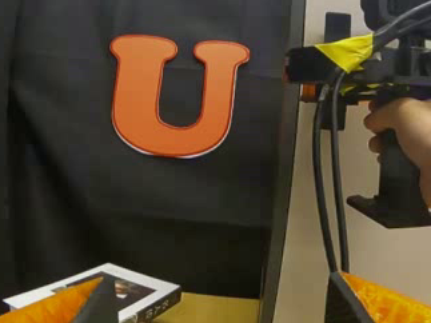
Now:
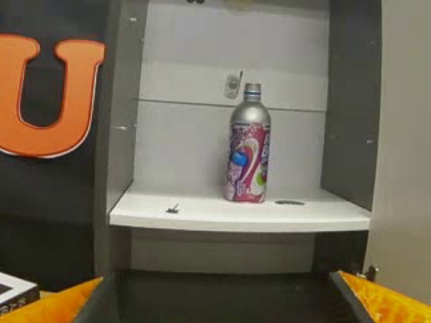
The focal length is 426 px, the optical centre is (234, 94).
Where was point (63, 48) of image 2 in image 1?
[202, 49]
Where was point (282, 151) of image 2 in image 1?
hidden
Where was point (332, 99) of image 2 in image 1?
out of view
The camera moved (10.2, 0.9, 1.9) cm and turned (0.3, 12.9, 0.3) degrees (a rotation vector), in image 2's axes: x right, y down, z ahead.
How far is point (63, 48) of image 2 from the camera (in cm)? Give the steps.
Same point in image 1: (202, 49)
Lens distortion: too large to triangulate
Estimated depth ≈ 87.9 cm
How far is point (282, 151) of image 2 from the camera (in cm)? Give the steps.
Same point in image 1: hidden, so can't triangulate
Estimated depth ≈ 75.1 cm
